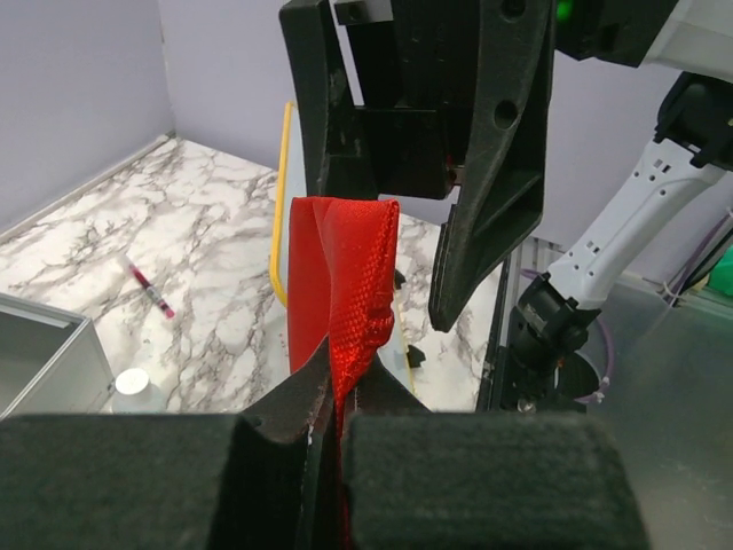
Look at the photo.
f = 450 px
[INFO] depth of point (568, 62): 67 centimeters
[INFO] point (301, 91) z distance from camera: 19 centimeters
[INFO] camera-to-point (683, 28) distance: 28 centimeters
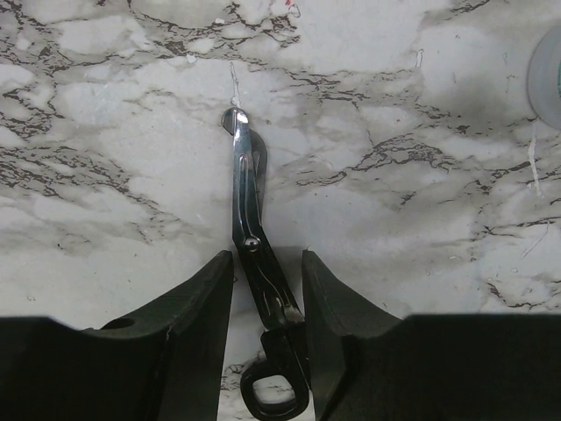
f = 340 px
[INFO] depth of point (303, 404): 17 centimeters
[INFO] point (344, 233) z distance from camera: 15 centimeters
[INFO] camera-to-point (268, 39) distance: 13 centimeters
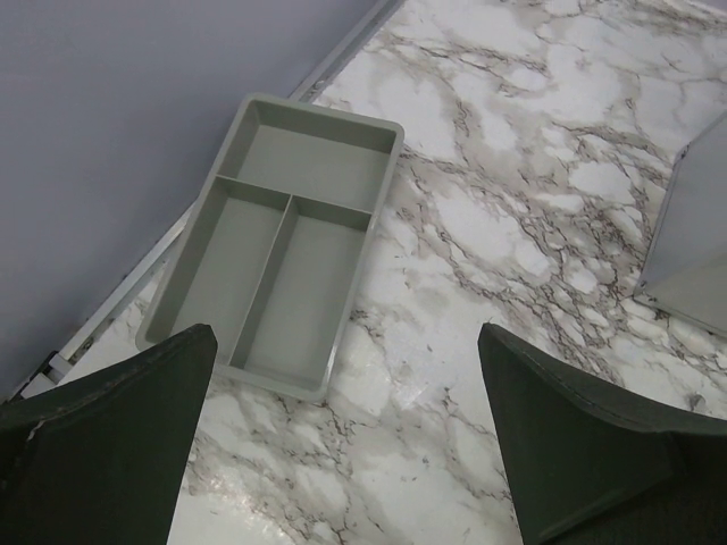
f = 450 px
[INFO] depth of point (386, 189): 36 centimeters
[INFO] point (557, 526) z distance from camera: 9 centimeters
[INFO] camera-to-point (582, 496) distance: 8 centimeters
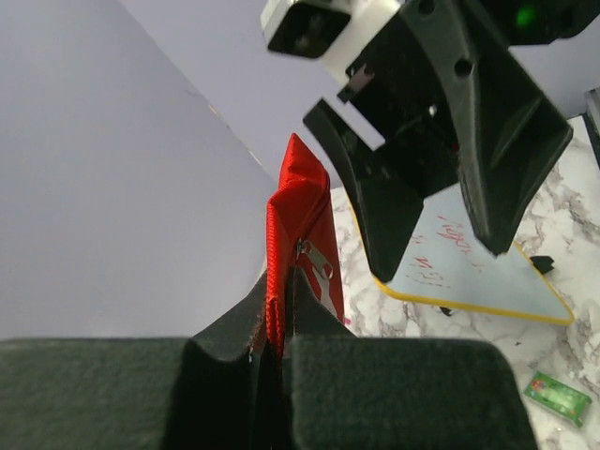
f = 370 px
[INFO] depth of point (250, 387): 6 centimeters
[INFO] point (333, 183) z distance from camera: 103 centimeters
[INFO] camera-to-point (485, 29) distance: 17 centimeters
